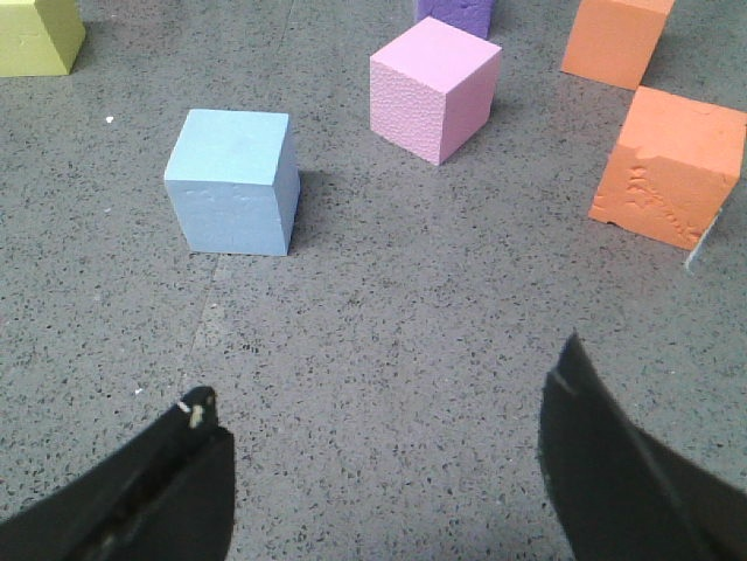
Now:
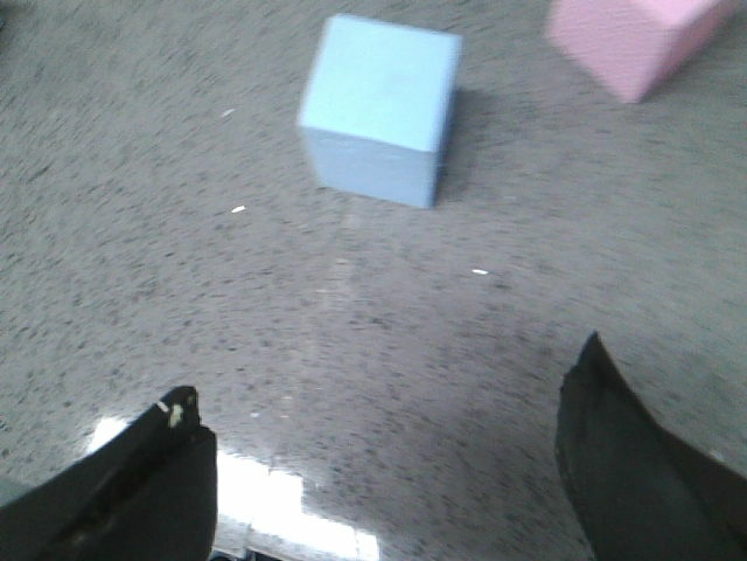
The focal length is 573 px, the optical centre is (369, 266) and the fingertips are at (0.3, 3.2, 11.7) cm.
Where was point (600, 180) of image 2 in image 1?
[421, 217]
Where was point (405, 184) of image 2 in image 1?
[262, 229]
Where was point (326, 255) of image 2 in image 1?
[198, 303]
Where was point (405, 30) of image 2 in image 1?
[250, 112]
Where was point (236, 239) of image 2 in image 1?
[114, 303]
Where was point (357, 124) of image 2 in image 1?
[213, 173]
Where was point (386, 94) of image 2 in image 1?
[236, 152]
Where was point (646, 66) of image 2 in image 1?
[440, 131]
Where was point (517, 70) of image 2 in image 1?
[351, 154]
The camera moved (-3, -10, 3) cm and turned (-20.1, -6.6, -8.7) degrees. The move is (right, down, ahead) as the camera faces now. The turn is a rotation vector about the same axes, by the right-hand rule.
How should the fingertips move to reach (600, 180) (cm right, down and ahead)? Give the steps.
In image 1: (421, 217)
Lens distortion: small
Corrected for the turn = (421, 217) rotated by (20.1, 6.6, 8.7) degrees = (522, 12)
Parallax in y = 12 - 180 = -168 px
Pixels from centre = 12 - 266 = -254 px
Depth = (focal length * move down - pixels from centre * move ahead) / parallax = (573 * (-10) - (-254) * 3) / (-168) = (-5730 - (-762)) / (-168) = -4968 / (-168) = 29.6 cm
Right of the camera = (x - centre x) * depth / focal length = (600 - 369) * 29.6 / 573 = 11.9 cm
Down from the camera = (y - centre y) * depth / focal length = (180 - 266) * 29.6 / 573 = -4.4 cm
From the fingertips = (right, down, depth) - fingertips = (11.9, -4.4, 29.6) - (0.3, 3.2, 11.7) = (11.6, -7.6, 17.9) cm
Between the fingers? no
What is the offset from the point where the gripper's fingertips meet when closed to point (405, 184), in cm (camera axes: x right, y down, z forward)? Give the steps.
In image 1: (262, 229)
Lens distortion: small
Corrected for the turn = (262, 229) rotated by (20.1, 6.6, 8.7) degrees = (346, 4)
Parallax in y = 4 - 184 = -180 px
Pixels from centre = 4 - 266 = -262 px
Depth = (focal length * move down - pixels from centre * move ahead) / parallax = (573 * (-10) - (-262) * 3) / (-180) = (-5730 - (-786)) / (-180) = -4944 / (-180) = 27.5 cm
Right of the camera = (x - centre x) * depth / focal length = (405 - 369) * 27.5 / 573 = 1.7 cm
Down from the camera = (y - centre y) * depth / focal length = (184 - 266) * 27.5 / 573 = -3.9 cm
From the fingertips = (right, down, depth) - fingertips = (1.7, -3.9, 27.5) - (0.3, 3.2, 11.7) = (1.4, -7.1, 15.8) cm
Between the fingers? no
